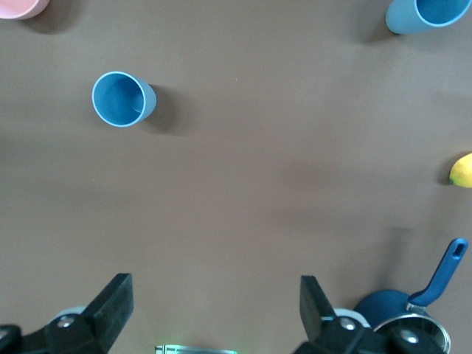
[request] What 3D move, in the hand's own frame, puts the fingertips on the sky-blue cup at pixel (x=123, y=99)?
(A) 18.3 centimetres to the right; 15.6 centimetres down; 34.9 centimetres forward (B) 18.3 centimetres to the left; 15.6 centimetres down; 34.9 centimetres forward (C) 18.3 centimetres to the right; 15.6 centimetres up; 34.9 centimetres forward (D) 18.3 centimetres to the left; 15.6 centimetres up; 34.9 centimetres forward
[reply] (D)
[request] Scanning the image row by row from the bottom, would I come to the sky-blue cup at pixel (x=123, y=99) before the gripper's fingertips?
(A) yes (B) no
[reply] (B)
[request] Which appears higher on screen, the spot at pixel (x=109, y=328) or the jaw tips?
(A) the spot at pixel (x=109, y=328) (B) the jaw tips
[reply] (B)
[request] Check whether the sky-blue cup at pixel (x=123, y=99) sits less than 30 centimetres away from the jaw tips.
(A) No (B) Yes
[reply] (A)
